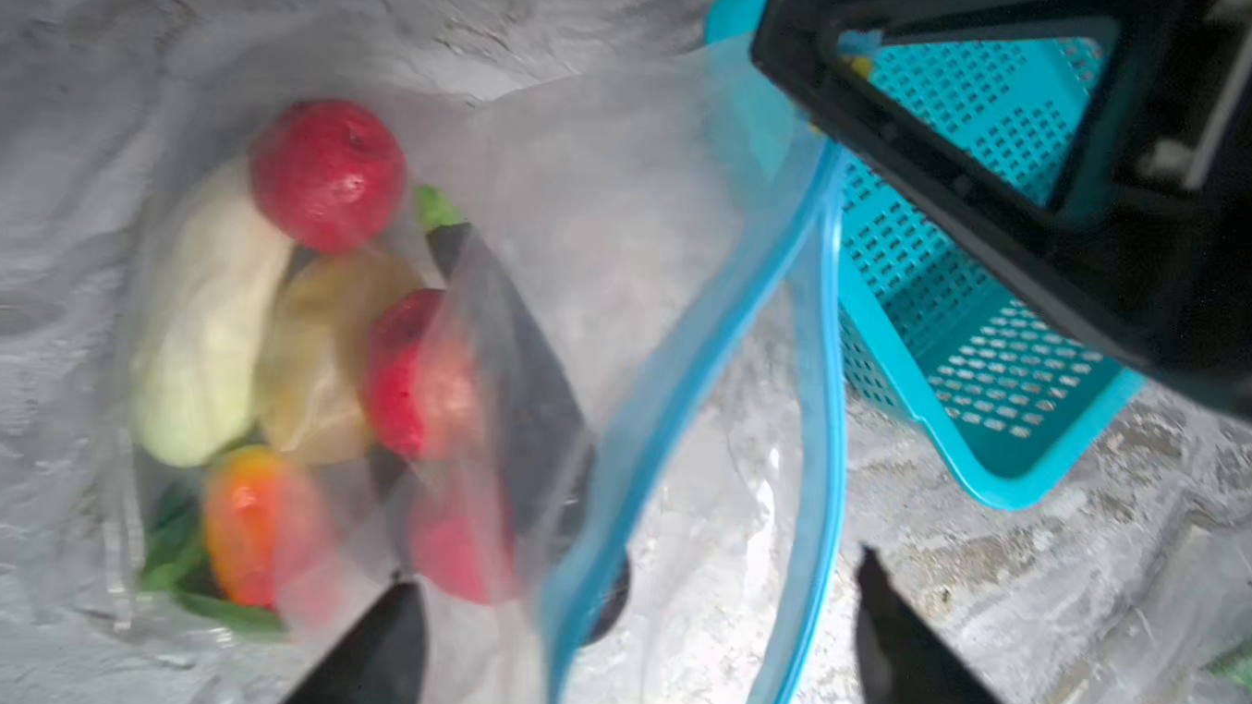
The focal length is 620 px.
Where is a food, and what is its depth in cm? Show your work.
Pixel: (330, 176)
Edge pixels: (282, 230), (379, 119)
Size in pixels = sqrt((379 - 282)**2 + (230 - 119)**2) = 147 px
Physical size ~ 6.0 cm
Distance = focal length * physical size / size in pixels = 620 * 6.0 / 147 = 25.3 cm
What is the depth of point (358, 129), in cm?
27.1
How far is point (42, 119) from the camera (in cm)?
29.2
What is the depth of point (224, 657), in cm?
27.6
